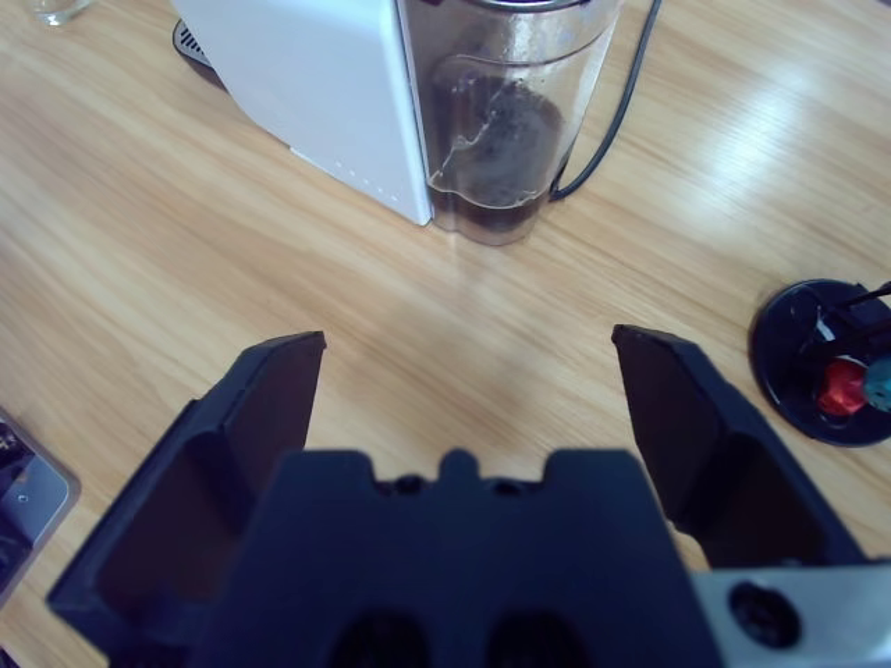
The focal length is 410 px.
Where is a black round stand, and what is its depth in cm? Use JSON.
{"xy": [805, 327], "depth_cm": 26.4}
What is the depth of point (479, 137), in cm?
19.9
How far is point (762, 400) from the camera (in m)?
0.26
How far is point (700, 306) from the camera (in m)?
0.28
